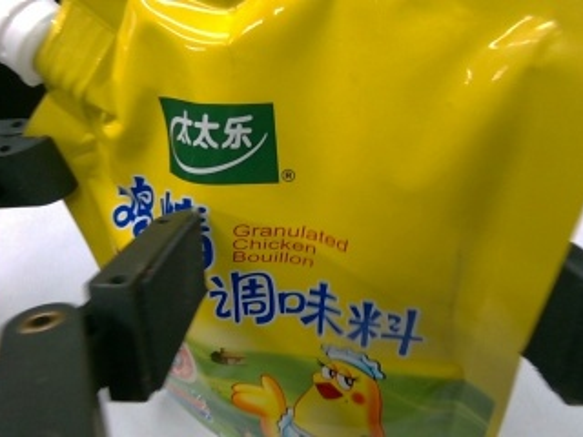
- pixel (343, 110) or pixel (50, 184) in front: Pixel (343, 110).
- pixel (184, 255) or pixel (28, 39) in front: Pixel (184, 255).
- point-to-point distance pixel (270, 272)–pixel (184, 255): 19 mm.
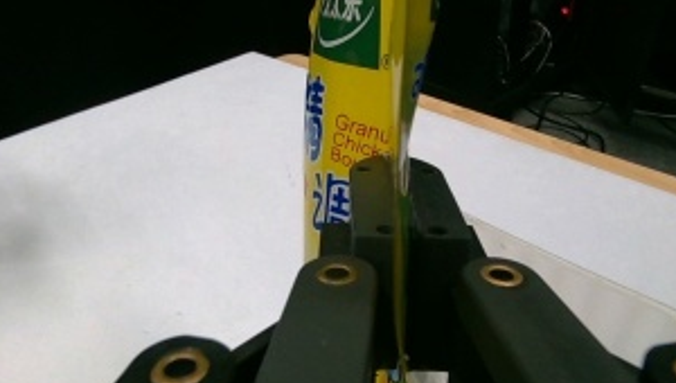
- pixel (539, 25) or pixel (496, 125) in front: Pixel (496, 125).
- pixel (251, 158) or pixel (566, 28) in front: Pixel (251, 158).
- point-to-point distance pixel (539, 25)–pixel (5, 48): 1693 mm.
